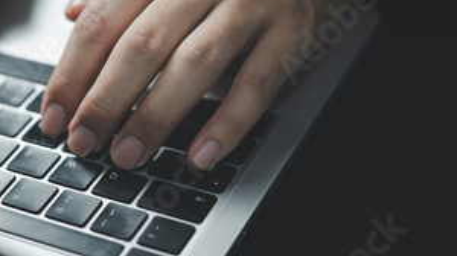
(1) the depth at the black keycap seen at (177, 201), in cm?
Solution: 41.3 cm
(2) Camera-to-surface at (430, 61) range, in cm?
Solution: 48.7 cm
(3) How far off is the surface at (396, 208) from whoever took this picture, in cm?
Solution: 42.4 cm
(4) Please report the distance between the lens and the surface at (282, 118). I need it in cm.
Solution: 44.6 cm
(5) Depth of the surface at (264, 37) from the viewer, in cm?
Solution: 45.7 cm
(6) Tell me how far it is between the black keycap seen at (177, 201) and the surface at (396, 208). I need it in cm.
Solution: 8.1 cm
